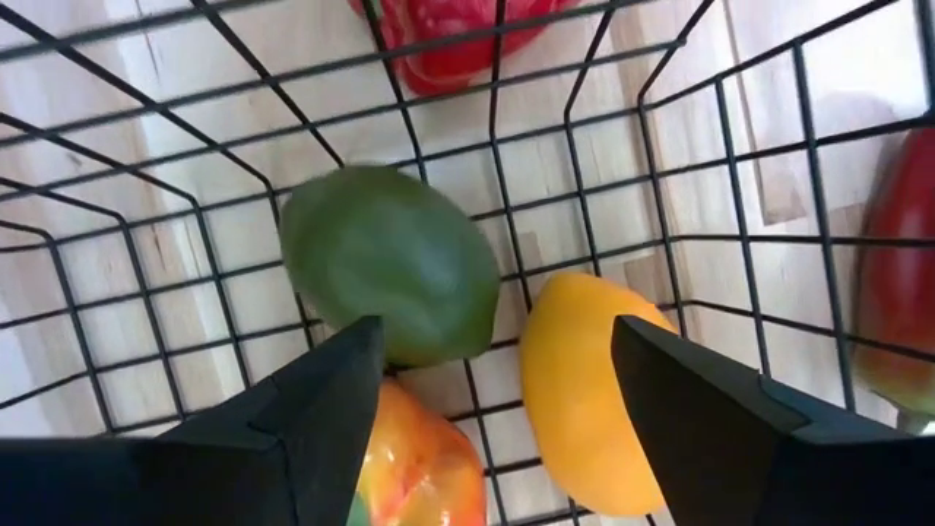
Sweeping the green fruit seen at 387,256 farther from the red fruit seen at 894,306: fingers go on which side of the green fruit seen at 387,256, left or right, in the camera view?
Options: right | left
right

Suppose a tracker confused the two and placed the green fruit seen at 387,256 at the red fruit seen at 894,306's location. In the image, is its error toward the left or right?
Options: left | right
right

